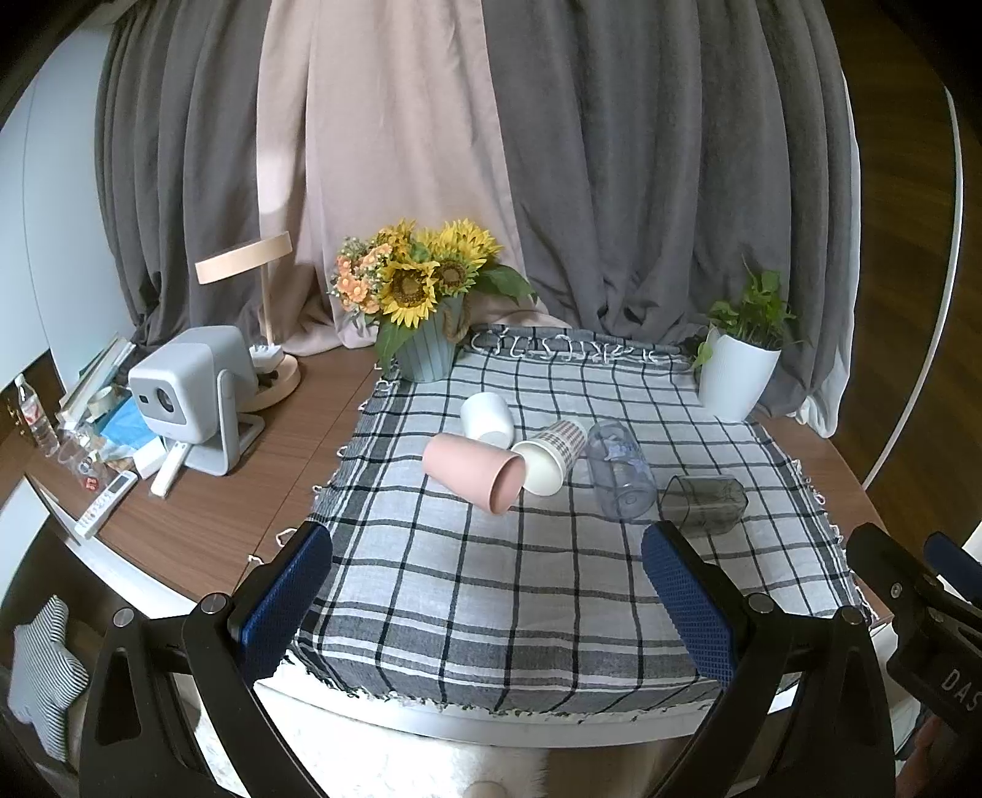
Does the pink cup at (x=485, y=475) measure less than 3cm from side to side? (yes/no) No.
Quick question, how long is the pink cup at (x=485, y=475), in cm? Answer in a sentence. The span of the pink cup at (x=485, y=475) along its longest direction is 12.1cm.
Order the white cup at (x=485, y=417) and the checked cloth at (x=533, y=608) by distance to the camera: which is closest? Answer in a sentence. Looking at the white cup at (x=485, y=417) and the checked cloth at (x=533, y=608), the camera sits closer to the checked cloth.
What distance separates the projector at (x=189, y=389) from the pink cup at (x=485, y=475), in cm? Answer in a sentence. The straight-line distance between the projector at (x=189, y=389) and the pink cup at (x=485, y=475) is 37.8cm.
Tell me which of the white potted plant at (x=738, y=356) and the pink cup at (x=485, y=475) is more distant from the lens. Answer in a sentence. For the white potted plant at (x=738, y=356) versus the pink cup at (x=485, y=475), the deeper object is the white potted plant.
